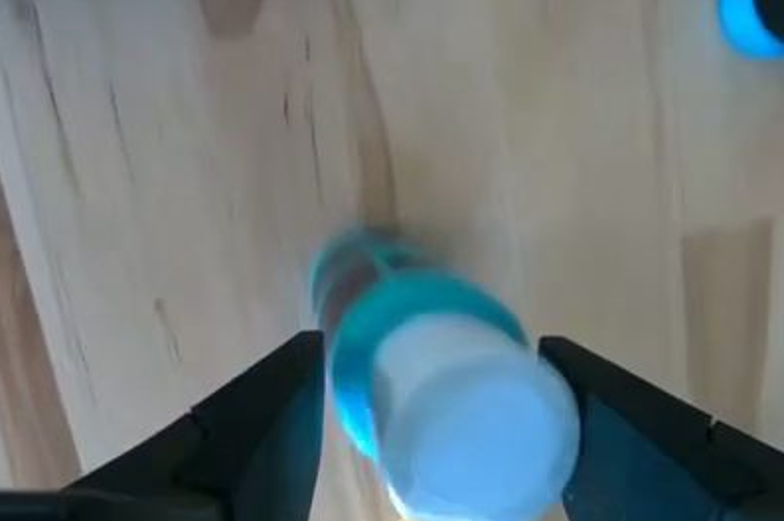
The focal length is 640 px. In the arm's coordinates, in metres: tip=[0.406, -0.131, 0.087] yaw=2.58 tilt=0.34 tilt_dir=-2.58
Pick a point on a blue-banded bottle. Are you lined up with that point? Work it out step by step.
Blue-banded bottle: at (421, 368)
Going straight down, the gripper lands at: (436, 375)
Gap right in the picture ≈ -0.007 m
Gap up in the picture ≈ 0.006 m
Picture right, in the arm's axes = (cos(yaw), sin(yaw)) = (cos(2.58), sin(2.58)) = (-0.846, 0.533)
Picture up, in the arm's axes = (-sin(yaw), cos(yaw)) = (-0.533, -0.846)
Move = gap right * picture right + gap up * picture up = -0.007 * (-0.846, 0.533) + 0.006 * (-0.533, -0.846) = (0.003, -0.009) m
New position = tip + move = (0.406, -0.131) + (0.003, -0.009) = (0.409, -0.140) m
Distance to move = sqrt(0.003^2 + (-0.009)^2) = 0.009 m
Lined up (within 0.02 m)? 0.009 < 0.02, so yes
